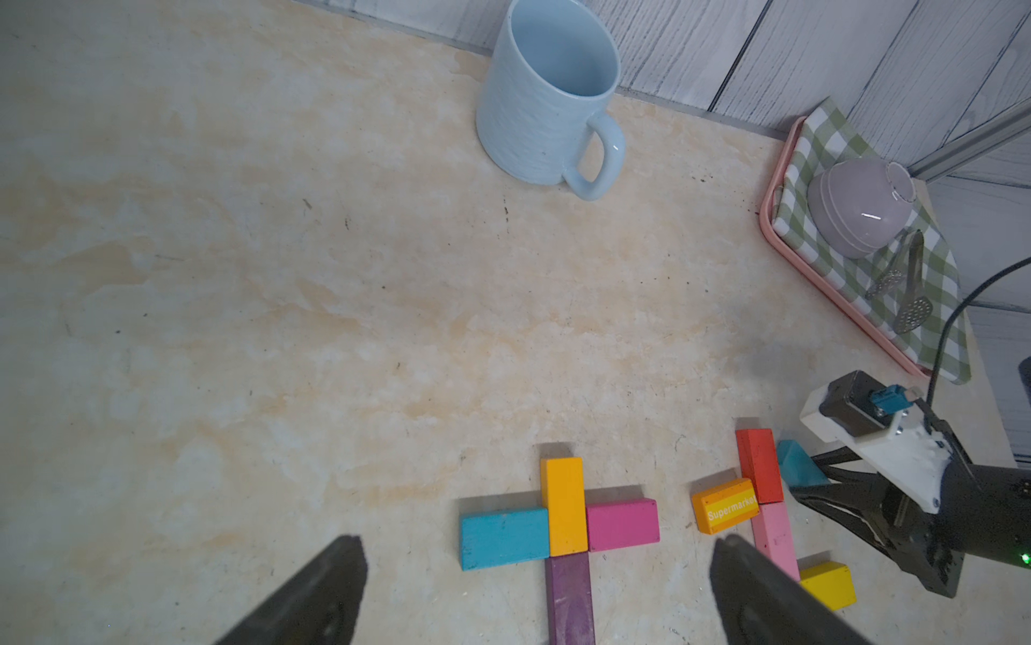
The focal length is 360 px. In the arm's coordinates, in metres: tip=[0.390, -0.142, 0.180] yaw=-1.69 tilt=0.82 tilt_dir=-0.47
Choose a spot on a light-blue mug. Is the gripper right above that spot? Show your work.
Light-blue mug: at (556, 52)
Where the gripper would land: (442, 488)
Gap right in the image ≈ 0.067 m
Gap up in the image ≈ 0.319 m
Image right, in the arm's axes = (cos(yaw), sin(yaw)) = (cos(-1.69), sin(-1.69)) = (-0.119, -0.993)
Image up, in the arm's axes = (-sin(yaw), cos(yaw)) = (0.993, -0.119)
Move = gap right × image right + gap up × image up = 0.067 × (-0.119, -0.993) + 0.319 × (0.993, -0.119) = (0.309, -0.104) m
Target = tip + move = (0.390, -0.142) + (0.309, -0.104) = (0.699, -0.246) m
Distance to move = √(0.309² + (-0.104)²) = 0.326 m
Lined up (within 0.02 m)? 0.326 ≥ 0.02, so no
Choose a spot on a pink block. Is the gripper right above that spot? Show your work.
Pink block: at (621, 522)
Where the gripper would land: (442, 488)
Gap right in the image ≈ 0.130 m
Gap up in the image ≈ -0.025 m
Image right, in the arm's axes = (cos(yaw), sin(yaw)) = (cos(-1.69), sin(-1.69)) = (-0.119, -0.993)
Image up, in the arm's axes = (-sin(yaw), cos(yaw)) = (0.993, -0.119)
Move = gap right × image right + gap up × image up = 0.130 × (-0.119, -0.993) + (-0.025) × (0.993, -0.119) = (-0.040, -0.126) m
Target = tip + move = (0.390, -0.142) + (-0.040, -0.126) = (0.350, -0.268) m
Distance to move = √((-0.040)² + (-0.126)²) = 0.132 m
Lined up (within 0.02 m)? 0.132 ≥ 0.02, so no
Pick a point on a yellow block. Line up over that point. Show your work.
Yellow block: at (560, 471)
Where the gripper would land: (442, 488)
Gap right in the image ≈ 0.081 m
Gap up in the image ≈ 0.010 m
Image right, in the arm's axes = (cos(yaw), sin(yaw)) = (cos(-1.69), sin(-1.69)) = (-0.119, -0.993)
Image up, in the arm's axes = (-sin(yaw), cos(yaw)) = (0.993, -0.119)
Move = gap right × image right + gap up × image up = 0.081 × (-0.119, -0.993) + 0.010 × (0.993, -0.119) = (0.000, -0.082) m
Target = tip + move = (0.390, -0.142) + (0.000, -0.082) = (0.390, -0.224) m
Distance to move = √(0.000² + (-0.082)²) = 0.082 m
Lined up already (within 0.02 m)? 0.082 ≥ 0.02, so no
